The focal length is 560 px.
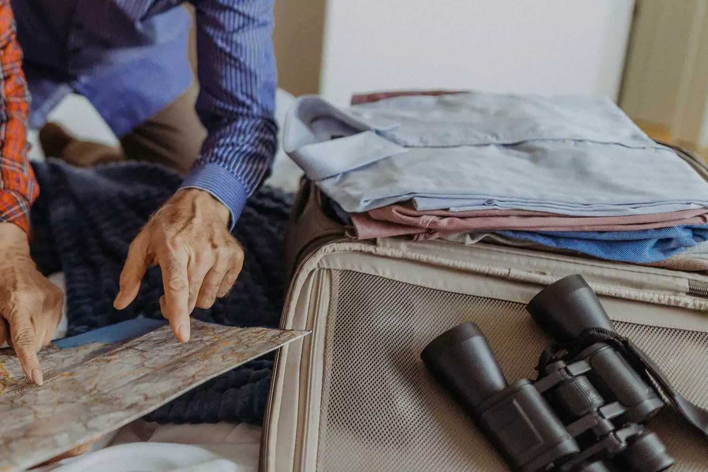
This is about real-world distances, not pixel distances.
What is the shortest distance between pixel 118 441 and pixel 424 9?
1359 millimetres

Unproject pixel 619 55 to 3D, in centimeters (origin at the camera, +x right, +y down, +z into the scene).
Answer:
(82, -56, 172)

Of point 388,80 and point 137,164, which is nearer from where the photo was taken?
point 137,164

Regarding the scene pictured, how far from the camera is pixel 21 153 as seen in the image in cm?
79

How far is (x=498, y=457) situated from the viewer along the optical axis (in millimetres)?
536

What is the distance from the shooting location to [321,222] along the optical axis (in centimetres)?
73

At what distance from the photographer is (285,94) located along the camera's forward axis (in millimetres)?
1556

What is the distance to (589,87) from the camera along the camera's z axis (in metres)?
1.70

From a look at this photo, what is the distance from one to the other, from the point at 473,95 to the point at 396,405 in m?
0.59

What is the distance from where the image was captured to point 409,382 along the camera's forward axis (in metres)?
0.58

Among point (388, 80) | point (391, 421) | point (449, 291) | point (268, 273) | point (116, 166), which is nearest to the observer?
point (391, 421)

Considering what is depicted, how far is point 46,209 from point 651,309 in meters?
0.93

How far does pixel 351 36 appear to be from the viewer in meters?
1.55

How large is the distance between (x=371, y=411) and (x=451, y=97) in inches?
23.6

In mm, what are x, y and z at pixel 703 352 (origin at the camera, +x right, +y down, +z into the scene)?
(390, 130, 623)

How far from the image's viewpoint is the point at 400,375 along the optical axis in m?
0.58

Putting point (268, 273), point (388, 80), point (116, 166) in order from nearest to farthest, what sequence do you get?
point (268, 273), point (116, 166), point (388, 80)

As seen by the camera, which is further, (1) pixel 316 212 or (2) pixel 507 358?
(1) pixel 316 212

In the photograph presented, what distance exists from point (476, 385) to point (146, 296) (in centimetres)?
49

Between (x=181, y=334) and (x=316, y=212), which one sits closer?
(x=181, y=334)

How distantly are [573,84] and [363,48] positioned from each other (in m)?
0.64

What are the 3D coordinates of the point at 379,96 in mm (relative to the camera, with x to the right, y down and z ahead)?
(46, -255, 1028)

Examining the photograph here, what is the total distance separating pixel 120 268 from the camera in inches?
33.6
